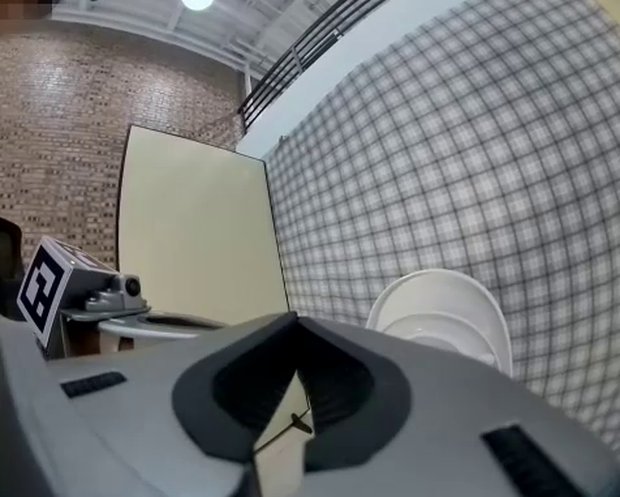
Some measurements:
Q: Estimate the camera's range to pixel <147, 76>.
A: Roughly 159.3 centimeters from the viewpoint.
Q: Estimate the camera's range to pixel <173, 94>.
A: Roughly 192.2 centimeters from the viewpoint.
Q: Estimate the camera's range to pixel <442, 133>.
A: Roughly 49.8 centimeters from the viewpoint.
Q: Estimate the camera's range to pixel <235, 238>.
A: Roughly 104.3 centimeters from the viewpoint.
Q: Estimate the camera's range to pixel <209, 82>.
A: Roughly 235.0 centimeters from the viewpoint.
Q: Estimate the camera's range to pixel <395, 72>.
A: Roughly 53.6 centimeters from the viewpoint.
